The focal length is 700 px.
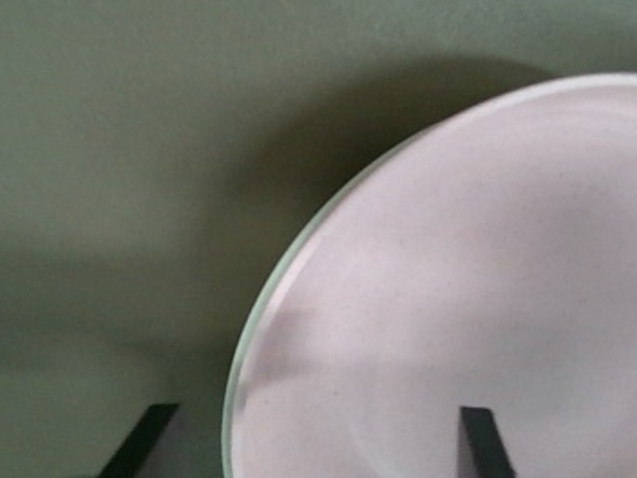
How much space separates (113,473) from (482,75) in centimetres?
14.1

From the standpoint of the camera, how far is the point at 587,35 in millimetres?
204

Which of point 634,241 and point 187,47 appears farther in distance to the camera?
point 634,241

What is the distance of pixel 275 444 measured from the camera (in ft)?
0.660

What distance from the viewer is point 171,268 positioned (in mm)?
200

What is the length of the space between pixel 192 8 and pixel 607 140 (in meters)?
0.119

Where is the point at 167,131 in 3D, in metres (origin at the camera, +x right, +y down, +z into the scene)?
(-0.040, -0.029, 0.187)

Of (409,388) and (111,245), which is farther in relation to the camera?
(409,388)

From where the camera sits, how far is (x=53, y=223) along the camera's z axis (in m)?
0.188

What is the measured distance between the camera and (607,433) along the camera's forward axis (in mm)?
240

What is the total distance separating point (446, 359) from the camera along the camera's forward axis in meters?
0.215

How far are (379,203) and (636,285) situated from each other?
0.094 m

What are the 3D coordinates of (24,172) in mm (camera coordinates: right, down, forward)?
(-75, -17, 183)

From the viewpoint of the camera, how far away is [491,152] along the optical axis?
0.624 feet

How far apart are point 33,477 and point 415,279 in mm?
125

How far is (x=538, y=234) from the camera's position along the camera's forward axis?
20.6 cm

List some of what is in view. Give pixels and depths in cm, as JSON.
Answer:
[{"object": "pale pink plate", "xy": [558, 319], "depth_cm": 21.9}]
